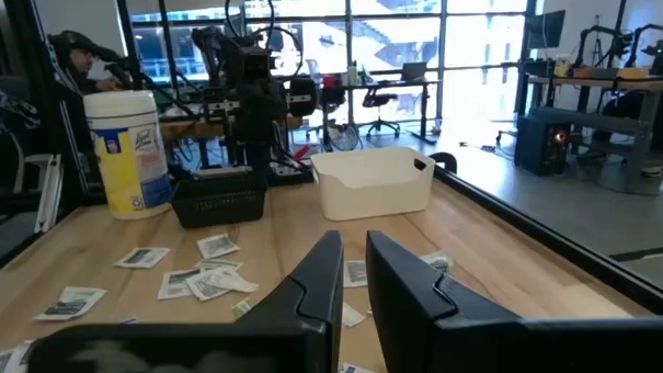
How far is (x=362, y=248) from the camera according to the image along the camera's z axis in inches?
19.06

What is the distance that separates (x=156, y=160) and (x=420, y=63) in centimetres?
369.9

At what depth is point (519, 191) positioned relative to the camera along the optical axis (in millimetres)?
2756

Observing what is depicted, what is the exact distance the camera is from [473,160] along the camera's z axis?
3.579 meters

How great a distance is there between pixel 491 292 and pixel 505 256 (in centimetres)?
8.8

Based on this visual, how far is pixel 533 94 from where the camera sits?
346.8cm

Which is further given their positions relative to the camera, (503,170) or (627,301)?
(503,170)

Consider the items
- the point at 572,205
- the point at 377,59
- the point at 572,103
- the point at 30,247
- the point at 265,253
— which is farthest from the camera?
the point at 377,59

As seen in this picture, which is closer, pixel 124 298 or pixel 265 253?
pixel 124 298

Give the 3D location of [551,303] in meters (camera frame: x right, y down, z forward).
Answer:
(0.224, 0.119, 0.362)

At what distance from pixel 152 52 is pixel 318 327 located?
3.858 m

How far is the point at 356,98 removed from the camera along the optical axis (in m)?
3.771

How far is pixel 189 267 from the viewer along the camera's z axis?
45.5cm

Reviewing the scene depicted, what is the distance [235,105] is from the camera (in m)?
0.557

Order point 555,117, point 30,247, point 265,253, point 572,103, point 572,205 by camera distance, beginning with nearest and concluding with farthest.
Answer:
1. point 265,253
2. point 30,247
3. point 572,205
4. point 555,117
5. point 572,103

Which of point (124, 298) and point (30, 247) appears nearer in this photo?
point (124, 298)

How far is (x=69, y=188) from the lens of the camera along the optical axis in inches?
25.92

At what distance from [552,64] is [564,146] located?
68.4 centimetres

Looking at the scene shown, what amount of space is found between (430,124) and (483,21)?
124.6cm

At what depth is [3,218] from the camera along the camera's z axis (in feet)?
2.097

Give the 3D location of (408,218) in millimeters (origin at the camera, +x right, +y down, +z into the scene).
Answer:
(122, 51, 570)

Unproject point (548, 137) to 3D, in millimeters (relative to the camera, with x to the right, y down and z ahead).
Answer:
(1778, -400, 2932)

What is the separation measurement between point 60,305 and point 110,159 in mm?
259
